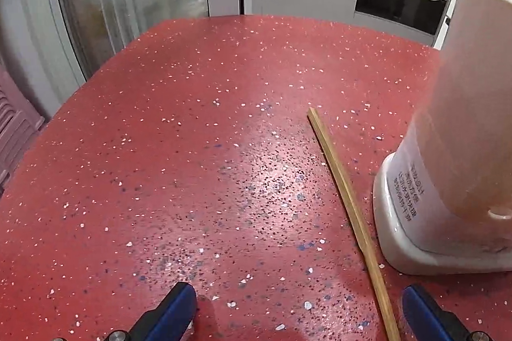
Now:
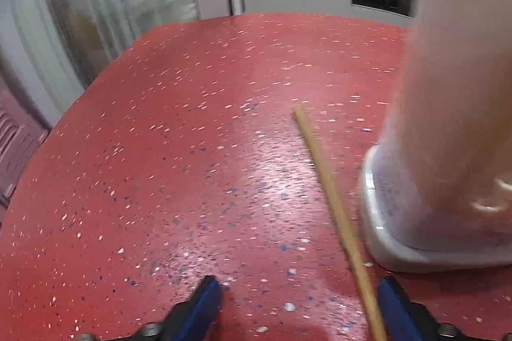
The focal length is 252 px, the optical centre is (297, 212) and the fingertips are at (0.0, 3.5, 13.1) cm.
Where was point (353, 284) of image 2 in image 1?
[368, 284]
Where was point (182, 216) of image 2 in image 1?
[196, 211]
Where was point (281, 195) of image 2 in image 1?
[298, 196]
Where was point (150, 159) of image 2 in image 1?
[161, 151]
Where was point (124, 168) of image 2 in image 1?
[133, 159]
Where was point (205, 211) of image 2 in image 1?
[221, 207]
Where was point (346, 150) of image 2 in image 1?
[360, 156]
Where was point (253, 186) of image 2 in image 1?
[270, 185]
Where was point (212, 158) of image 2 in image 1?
[227, 155]
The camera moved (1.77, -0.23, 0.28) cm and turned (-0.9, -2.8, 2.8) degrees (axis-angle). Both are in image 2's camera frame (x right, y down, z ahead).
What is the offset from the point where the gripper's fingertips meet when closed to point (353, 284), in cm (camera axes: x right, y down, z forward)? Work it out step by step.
In image 1: (368, 284)
Lens distortion: small
Without the rotation = (368, 284) rotated by (0.9, 2.8, -2.8) degrees = (385, 277)
Disparity in x = 385 − 353 = 32 px
Pixels from centre = 385 − 297 = 88 px
Depth = (focal length × move right − pixels from centre × move ahead) / disparity = (252 × 1.77 − 88 × 0.28) / 32 = (446.04 − 24.64) / 32 = 421.4 / 32 = 13.2 cm
Right of the camera ≈ 3.1 cm
Down from the camera ≈ 4.0 cm
Offset = (right, down, depth) − fingertips = (3.1, 4.0, 13.2) − (0.0, 3.5, 13.1) = (3.1, 0.5, 0.1) cm
Is that point where the fingertips would close? maybe
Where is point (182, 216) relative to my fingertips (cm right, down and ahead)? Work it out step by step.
In image 1: (196, 211)
Lens distortion: too large to triangulate
Estimated depth ≈ 14.5 cm
Right of the camera ≈ -7.2 cm
Down from the camera ≈ 0.2 cm
Offset = (right, down, depth) − fingertips = (-7.2, 0.2, 14.5) − (0.0, 3.5, 13.1) = (-7.2, -3.3, 1.4) cm
Is that point where the fingertips would close? no
